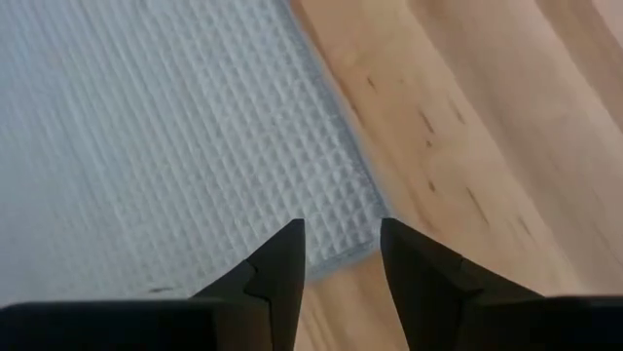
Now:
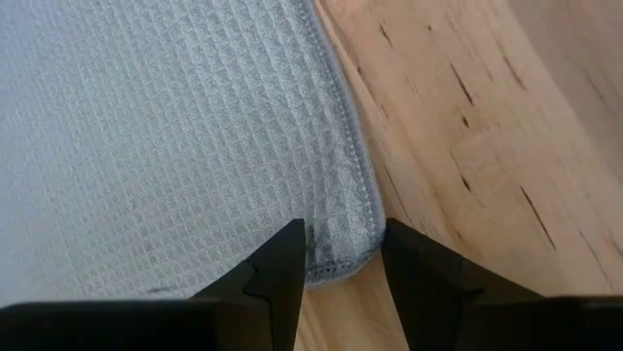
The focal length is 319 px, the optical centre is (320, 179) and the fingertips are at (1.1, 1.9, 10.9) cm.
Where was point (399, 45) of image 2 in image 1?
[382, 91]
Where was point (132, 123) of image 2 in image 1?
[131, 146]
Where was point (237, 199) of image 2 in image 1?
[246, 211]
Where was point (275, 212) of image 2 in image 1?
[284, 218]
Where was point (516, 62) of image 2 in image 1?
[457, 104]
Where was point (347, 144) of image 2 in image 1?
[353, 161]
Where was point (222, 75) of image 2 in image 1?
[234, 106]
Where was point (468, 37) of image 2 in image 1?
[427, 88]
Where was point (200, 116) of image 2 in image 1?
[209, 139]
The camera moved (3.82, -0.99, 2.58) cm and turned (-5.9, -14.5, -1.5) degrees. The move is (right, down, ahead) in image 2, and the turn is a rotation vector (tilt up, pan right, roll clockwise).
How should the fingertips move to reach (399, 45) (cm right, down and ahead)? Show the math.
In image 1: (382, 91)
Lens distortion: small
With the camera's turn undone = (382, 91) rotated by (5.9, 14.5, 1.5) degrees = (480, 47)
Parallax in x = 480 − 399 = 81 px
Pixels from centre = 480 − 320 = 160 px
Depth = (focal length × move right − pixels from centre × move ahead) ÷ parallax = (319 × 3.82 − 160 × 2.58) ÷ 81 = (1218.58 − 412.8) ÷ 81 = 805.78 ÷ 81 = 9.9 cm
Right of the camera = (x − centre x) × depth ÷ focal length = (399 − 320) × 9.9 ÷ 319 = 2.5 cm
Down from the camera = (y − centre y) × depth ÷ focal length = (45 − 179) × 9.9 ÷ 319 = -4.2 cm
From the fingertips = (right, down, depth) − fingertips = (2.5, -4.2, 9.9) − (1.1, 1.9, 10.9) = (1.4, -6.1, -1.0) cm
Between the fingers? no
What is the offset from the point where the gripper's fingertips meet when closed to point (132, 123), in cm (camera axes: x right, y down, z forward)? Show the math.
In image 1: (131, 146)
Lens distortion: small
With the camera's turn undone = (131, 146) rotated by (5.9, 14.5, 1.5) degrees = (227, 114)
Parallax in x = 227 − 132 = 95 px
Pixels from centre = 227 − 320 = -93 px
Depth = (focal length × move right − pixels from centre × move ahead) ÷ parallax = (319 × 3.82 − (-93) × 2.58) ÷ 95 = (1218.58 − (-239.94)) ÷ 95 = 1458.52 ÷ 95 = 15.4 cm
Right of the camera = (x − centre x) × depth ÷ focal length = (132 − 320) × 15.4 ÷ 319 = -9.1 cm
Down from the camera = (y − centre y) × depth ÷ focal length = (123 − 179) × 15.4 ÷ 319 = -2.7 cm
From the fingertips = (right, down, depth) − fingertips = (-9.1, -2.7, 15.4) − (1.1, 1.9, 10.9) = (-10.2, -4.6, 4.5) cm
Between the fingers? no
